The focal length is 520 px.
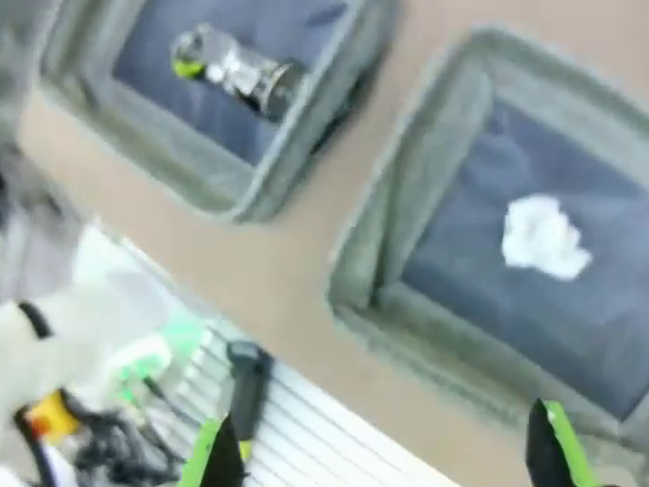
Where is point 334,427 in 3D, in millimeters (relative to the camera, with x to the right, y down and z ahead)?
(11, 218, 605)

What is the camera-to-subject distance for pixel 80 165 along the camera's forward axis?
0.54 metres

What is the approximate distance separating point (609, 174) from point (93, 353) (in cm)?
56.5

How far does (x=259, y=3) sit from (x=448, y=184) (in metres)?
0.23

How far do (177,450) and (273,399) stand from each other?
179 mm

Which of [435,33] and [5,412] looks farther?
[5,412]

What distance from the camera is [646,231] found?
0.33m

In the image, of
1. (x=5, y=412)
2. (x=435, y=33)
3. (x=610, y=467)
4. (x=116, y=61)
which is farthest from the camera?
(x=116, y=61)

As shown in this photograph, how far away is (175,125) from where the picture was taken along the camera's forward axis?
0.47 m

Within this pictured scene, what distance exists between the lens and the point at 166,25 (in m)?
0.47

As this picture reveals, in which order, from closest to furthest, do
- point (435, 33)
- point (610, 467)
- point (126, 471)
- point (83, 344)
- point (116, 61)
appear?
point (610, 467), point (435, 33), point (116, 61), point (83, 344), point (126, 471)

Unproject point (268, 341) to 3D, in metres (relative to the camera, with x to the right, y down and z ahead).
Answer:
(-0.050, 0.086, 0.460)

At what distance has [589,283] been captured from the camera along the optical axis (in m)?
0.34

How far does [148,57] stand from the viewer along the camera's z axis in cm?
48.0

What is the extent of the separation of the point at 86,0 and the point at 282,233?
12.06 inches

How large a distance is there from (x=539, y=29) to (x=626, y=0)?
7.4 centimetres

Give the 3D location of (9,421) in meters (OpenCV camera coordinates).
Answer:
(-0.315, 0.168, 0.437)

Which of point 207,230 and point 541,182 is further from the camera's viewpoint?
point 207,230

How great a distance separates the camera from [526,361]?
0.37m

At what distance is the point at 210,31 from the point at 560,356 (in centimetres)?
37.7

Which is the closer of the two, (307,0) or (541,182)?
(541,182)

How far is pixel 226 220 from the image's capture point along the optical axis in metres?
0.37

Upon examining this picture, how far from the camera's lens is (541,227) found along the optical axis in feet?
1.10
